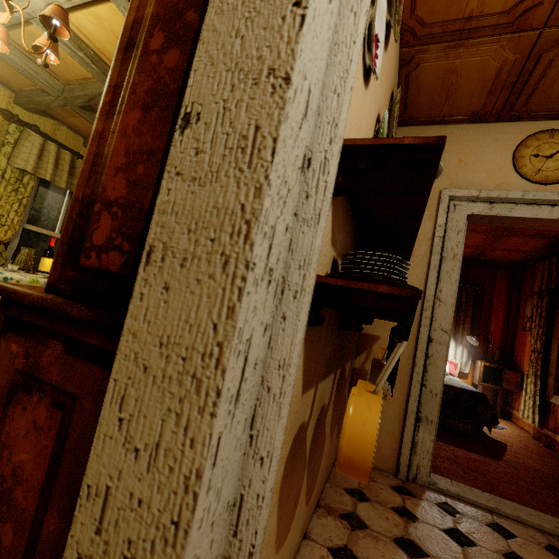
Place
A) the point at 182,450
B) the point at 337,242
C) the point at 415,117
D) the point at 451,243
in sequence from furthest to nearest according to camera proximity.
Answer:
1. the point at 415,117
2. the point at 451,243
3. the point at 337,242
4. the point at 182,450

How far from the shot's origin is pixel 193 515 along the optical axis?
1.36ft

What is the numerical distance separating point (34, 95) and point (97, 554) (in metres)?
4.56

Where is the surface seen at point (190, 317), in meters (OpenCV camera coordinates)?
(-0.15, 0.06, 0.47)

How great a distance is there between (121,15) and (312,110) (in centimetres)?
255

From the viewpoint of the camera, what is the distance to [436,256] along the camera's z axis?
2.33 meters

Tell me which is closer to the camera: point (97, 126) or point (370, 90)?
point (97, 126)

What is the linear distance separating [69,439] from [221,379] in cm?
46

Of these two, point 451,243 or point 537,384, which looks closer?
point 451,243

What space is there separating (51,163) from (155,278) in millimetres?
4424

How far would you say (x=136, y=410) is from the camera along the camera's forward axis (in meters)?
0.48

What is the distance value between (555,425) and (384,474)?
3.33m

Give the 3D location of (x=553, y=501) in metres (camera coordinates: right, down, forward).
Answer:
(2.20, 1.79, 2.32)

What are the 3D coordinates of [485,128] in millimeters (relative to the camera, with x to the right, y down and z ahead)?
(1714, -1255, 2419)

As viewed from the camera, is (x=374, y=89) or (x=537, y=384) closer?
(x=374, y=89)

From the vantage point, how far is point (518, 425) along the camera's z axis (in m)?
4.78

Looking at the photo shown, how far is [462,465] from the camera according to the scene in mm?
2662

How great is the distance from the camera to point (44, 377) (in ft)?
2.24

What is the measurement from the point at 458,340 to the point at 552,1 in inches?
215

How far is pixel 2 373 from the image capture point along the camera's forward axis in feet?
2.42

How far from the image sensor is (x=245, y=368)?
492 mm

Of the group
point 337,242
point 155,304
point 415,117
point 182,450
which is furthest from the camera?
point 415,117

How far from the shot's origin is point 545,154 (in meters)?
2.23
